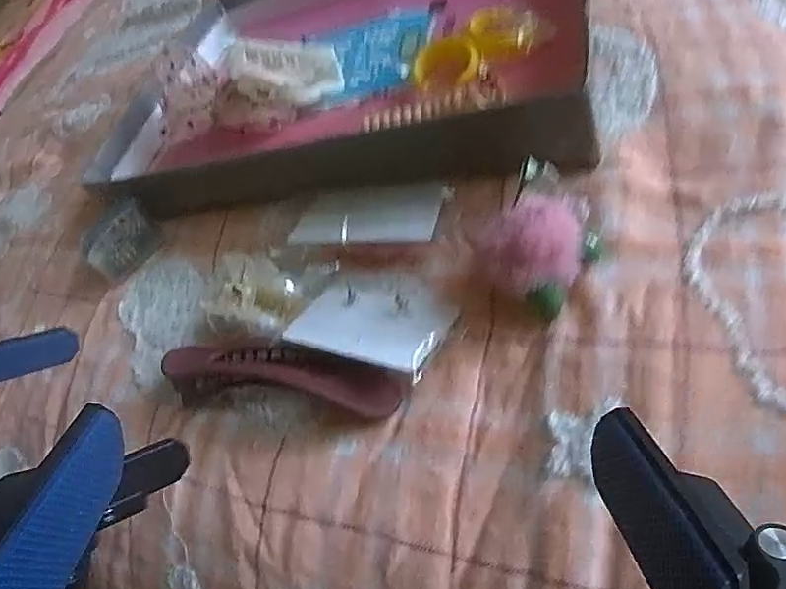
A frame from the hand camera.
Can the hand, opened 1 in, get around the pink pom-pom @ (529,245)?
Nope.
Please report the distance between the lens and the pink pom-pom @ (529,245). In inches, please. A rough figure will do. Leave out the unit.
8
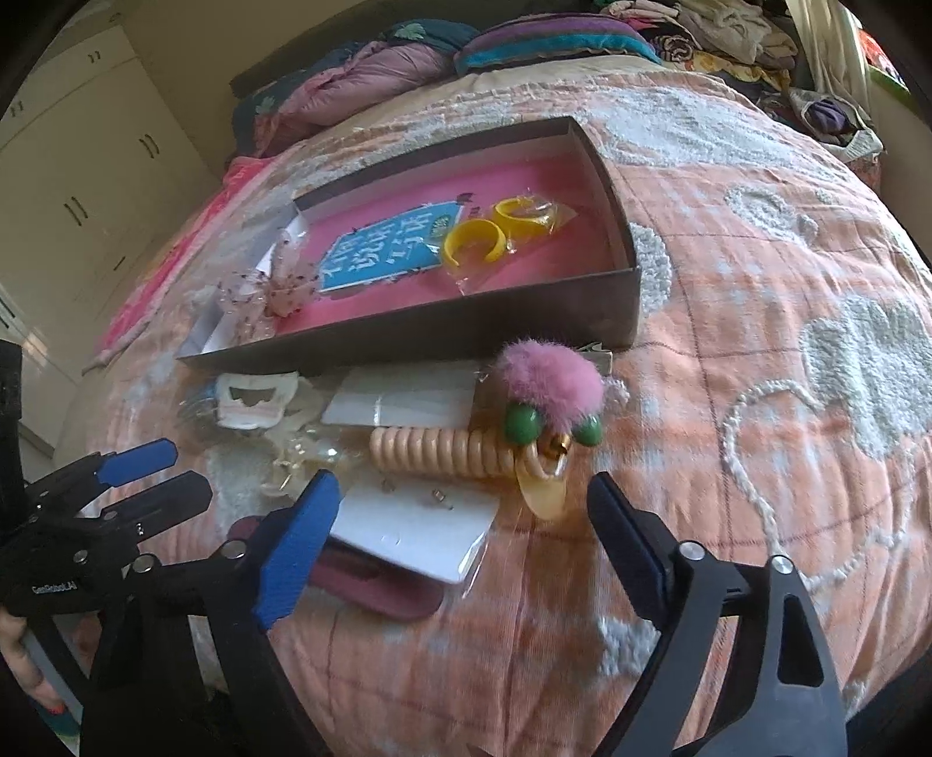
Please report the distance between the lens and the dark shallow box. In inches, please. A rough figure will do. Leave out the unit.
5
